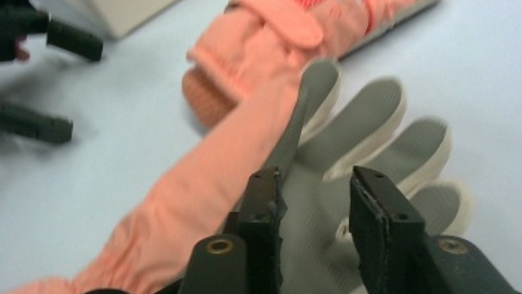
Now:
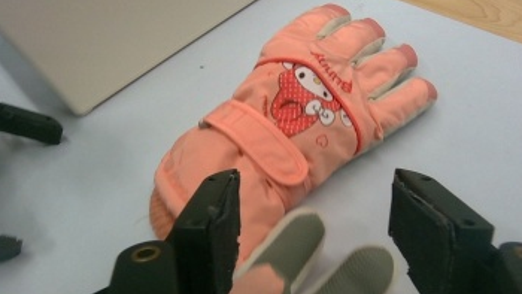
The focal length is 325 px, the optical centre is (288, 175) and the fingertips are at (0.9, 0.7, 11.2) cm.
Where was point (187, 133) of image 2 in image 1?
[216, 17]
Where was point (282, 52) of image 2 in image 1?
out of view
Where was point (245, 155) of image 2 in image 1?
[266, 24]
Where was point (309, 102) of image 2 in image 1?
out of view
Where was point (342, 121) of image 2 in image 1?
out of view
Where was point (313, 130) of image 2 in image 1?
[328, 4]
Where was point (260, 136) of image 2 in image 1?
[280, 6]
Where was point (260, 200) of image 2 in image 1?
[279, 59]
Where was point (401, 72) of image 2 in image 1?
out of view
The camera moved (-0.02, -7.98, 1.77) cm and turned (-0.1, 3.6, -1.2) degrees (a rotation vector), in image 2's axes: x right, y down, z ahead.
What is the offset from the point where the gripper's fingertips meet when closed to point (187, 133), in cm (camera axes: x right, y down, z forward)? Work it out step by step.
Same point in image 1: (216, 17)
Lens distortion: small
Without the rotation = (216, 17) rotated by (0.1, -3.6, 1.2) degrees = (198, 12)
Parallax in y = 12 - 133 = -121 px
Pixels from centre = 12 - 175 = -163 px
Depth = (focal length · move down - pixels from centre · move ahead) / parallax = (325 · (-7.98) - (-163) · 1.77) / (-121) = (-2593.5 - (-288.51)) / (-121) = -2304.99 / (-121) = 19.0 cm
Right of the camera = (x - centre x) · depth / focal length = (187 - 288) · 19.0 / 325 = -5.9 cm
Down from the camera = (y - centre y) · depth / focal length = (133 - 175) · 19.0 / 325 = -2.5 cm
From the fingertips = (right, down, depth) - fingertips = (-5.9, -2.5, 19.0) - (0.9, 0.7, 11.2) = (-6.8, -3.2, 7.8) cm
Between the fingers? no
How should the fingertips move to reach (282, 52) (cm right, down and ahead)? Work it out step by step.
Same point in image 1: out of view, so can't triangulate
Depth ≈ 20.0 cm
Right of the camera = (x - centre x) · depth / focal length = (282 - 288) · 20.0 / 325 = -0.4 cm
Down from the camera = (y - centre y) · depth / focal length = (52 - 175) · 20.0 / 325 = -7.6 cm
From the fingertips = (right, down, depth) - fingertips = (-0.4, -7.6, 20.0) - (0.9, 0.7, 11.2) = (-1.3, -8.3, 8.8) cm
Between the fingers? no
